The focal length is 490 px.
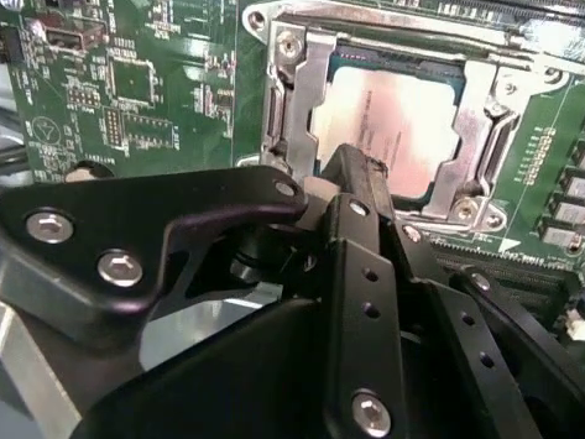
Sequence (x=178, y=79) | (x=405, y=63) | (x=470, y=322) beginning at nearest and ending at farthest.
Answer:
(x=470, y=322) → (x=405, y=63) → (x=178, y=79)

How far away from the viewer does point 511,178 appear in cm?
16.9

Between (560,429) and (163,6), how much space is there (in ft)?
0.531

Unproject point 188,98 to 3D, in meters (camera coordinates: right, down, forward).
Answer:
(-0.038, -0.044, 0.179)

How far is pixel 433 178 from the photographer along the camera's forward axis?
0.168m

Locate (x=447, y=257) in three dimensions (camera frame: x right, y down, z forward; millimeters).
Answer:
(60, 15, 188)

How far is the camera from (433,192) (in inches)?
6.72

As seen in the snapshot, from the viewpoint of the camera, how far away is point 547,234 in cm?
17.0

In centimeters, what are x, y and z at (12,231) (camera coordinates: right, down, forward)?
(-3.8, 0.2, 6.9)

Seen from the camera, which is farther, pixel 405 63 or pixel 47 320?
pixel 405 63

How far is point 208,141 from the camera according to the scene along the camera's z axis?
188 mm

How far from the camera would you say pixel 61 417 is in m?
0.065

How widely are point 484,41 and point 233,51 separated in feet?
0.267

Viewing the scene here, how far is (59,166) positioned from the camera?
21.2 centimetres

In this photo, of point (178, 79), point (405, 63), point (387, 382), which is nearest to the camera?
point (387, 382)

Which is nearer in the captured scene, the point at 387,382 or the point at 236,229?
the point at 387,382

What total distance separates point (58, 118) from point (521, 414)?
19.2 centimetres

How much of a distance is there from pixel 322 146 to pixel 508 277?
0.091m

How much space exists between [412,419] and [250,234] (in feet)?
0.164

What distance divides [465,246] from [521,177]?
36 mm

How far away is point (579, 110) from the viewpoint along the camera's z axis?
0.150 meters

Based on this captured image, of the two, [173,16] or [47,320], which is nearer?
[47,320]

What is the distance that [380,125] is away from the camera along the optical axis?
16.0cm
